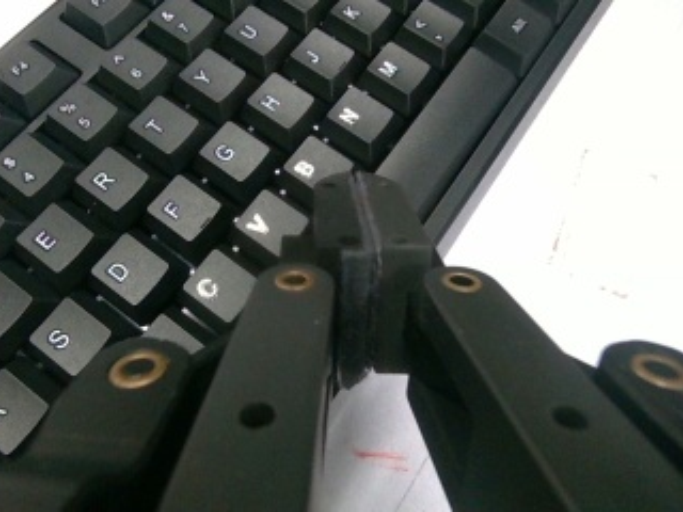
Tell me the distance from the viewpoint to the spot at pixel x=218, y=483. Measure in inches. 1.8
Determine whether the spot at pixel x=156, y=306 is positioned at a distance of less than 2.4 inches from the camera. nope
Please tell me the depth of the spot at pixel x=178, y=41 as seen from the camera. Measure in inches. 4.8
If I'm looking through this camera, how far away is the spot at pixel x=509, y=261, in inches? 5.2
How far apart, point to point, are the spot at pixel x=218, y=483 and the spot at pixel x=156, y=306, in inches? 2.6
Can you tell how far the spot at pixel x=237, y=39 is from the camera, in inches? 4.9
